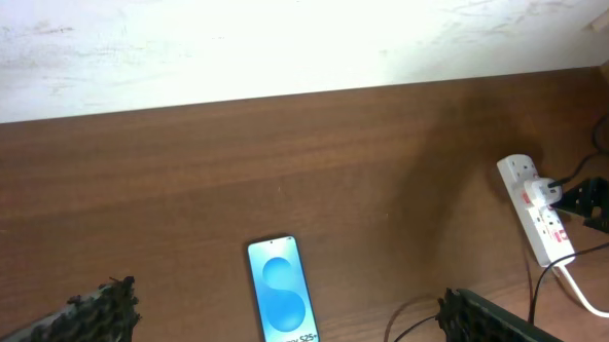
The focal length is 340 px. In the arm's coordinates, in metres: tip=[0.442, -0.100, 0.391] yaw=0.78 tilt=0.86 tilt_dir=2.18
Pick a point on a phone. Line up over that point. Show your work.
Phone: at (290, 333)
Going straight down, the gripper lands at: (237, 316)
Offset right in the picture: about 0.073 m
Offset up in the picture: about -0.022 m
Picture right, in the arm's axes = (cos(yaw), sin(yaw)) = (cos(0.78), sin(0.78)) = (0.711, 0.703)
Picture up, in the arm's axes = (-sin(yaw), cos(yaw)) = (-0.703, 0.711)
Move = offset right * picture right + offset up * picture up = 0.073 * (0.711, 0.703) + (-0.022) * (-0.703, 0.711) = (0.067, 0.036) m
New position = tip + move = (0.442, -0.100) + (0.067, 0.036) = (0.509, -0.064) m
Distance to move = sqrt(0.067^2 + 0.036^2) = 0.076 m
Lined up already (within 0.02 m)? 0.076 >= 0.02, so no
